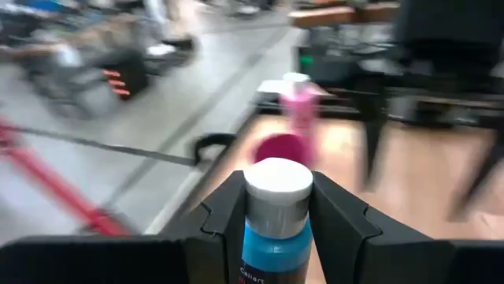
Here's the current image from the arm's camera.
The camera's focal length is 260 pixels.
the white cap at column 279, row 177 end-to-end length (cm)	3.2
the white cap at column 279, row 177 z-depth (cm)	9.7
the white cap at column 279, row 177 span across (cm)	2.2
